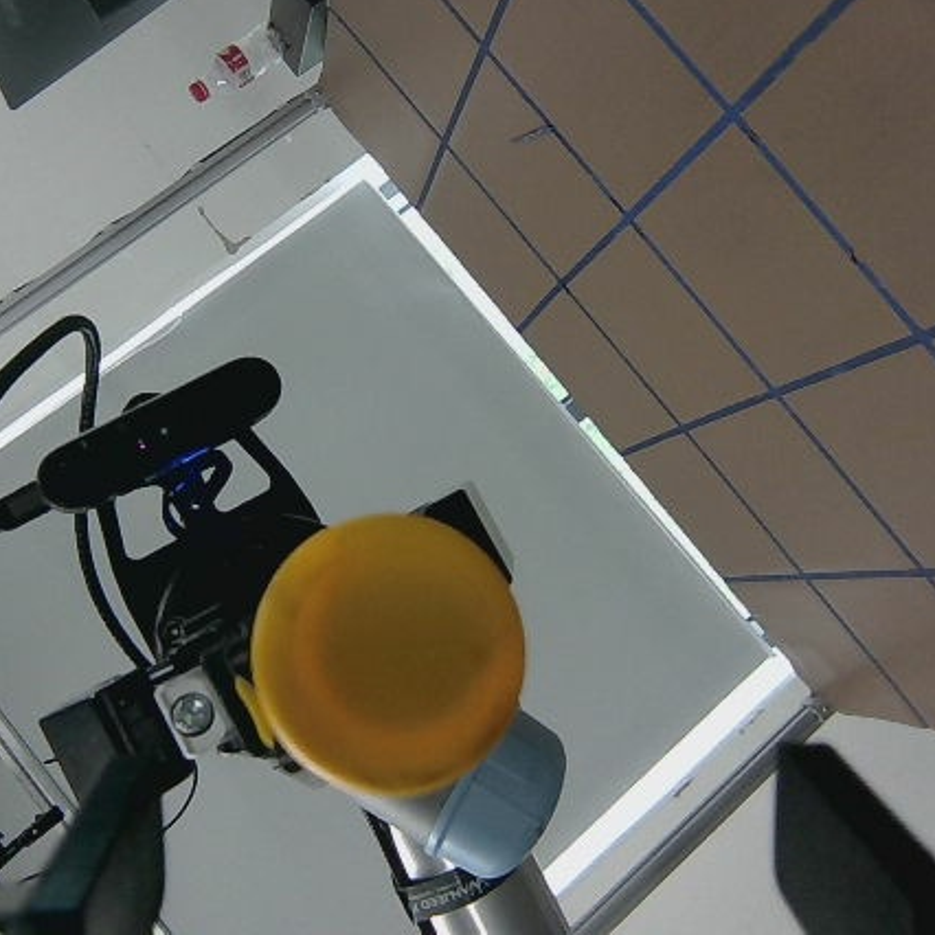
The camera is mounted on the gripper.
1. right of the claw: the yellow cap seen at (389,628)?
no
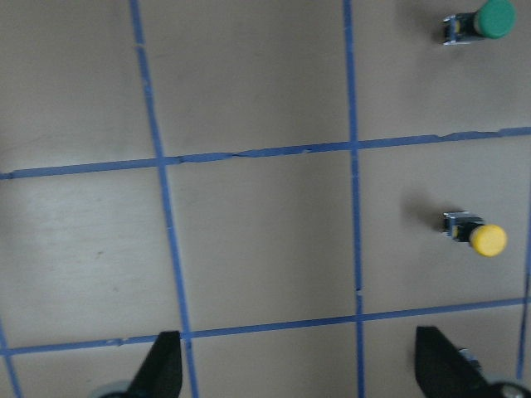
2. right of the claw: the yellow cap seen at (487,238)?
yes
